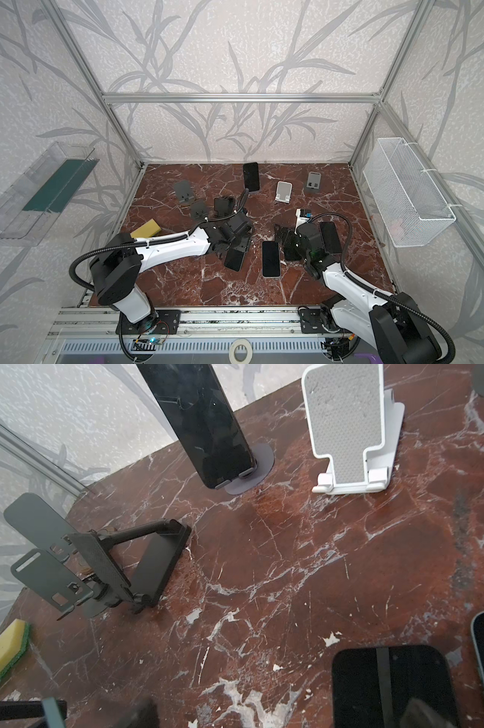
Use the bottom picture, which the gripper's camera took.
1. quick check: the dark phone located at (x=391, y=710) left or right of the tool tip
right
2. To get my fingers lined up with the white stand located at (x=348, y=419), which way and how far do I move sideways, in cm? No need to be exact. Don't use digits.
right: six centimetres
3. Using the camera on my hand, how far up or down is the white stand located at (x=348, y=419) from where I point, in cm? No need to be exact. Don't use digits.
up: nine centimetres
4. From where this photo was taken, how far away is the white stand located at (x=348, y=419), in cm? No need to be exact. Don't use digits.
twenty-one centimetres
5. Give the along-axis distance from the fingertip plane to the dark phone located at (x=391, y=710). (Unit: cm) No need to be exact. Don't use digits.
four centimetres
